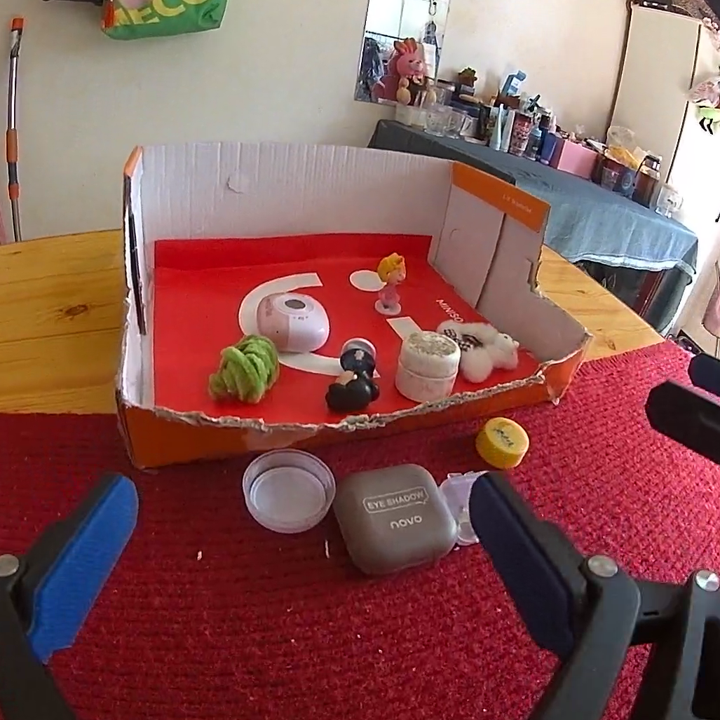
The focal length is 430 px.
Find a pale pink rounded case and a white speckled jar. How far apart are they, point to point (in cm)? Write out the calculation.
Pale pink rounded case: pixel (292, 320), depth ~ 25.9 cm
White speckled jar: pixel (428, 364), depth ~ 23.0 cm
Offset in the image plane ~ 7.9 cm
Depth offset = 25.9 - 23.0 = 2.9 cm
Distance = sqrt(offset in the image plane**2 + depth offset**2) = sqrt(7.9**2 + 2.9**2) = 8.4 cm
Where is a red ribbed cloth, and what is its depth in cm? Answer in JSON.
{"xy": [266, 641], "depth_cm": 13.6}
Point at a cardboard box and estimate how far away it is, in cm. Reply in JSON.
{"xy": [557, 371], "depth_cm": 22.0}
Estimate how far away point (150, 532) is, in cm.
16.7
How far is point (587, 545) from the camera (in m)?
0.17
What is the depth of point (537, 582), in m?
0.07
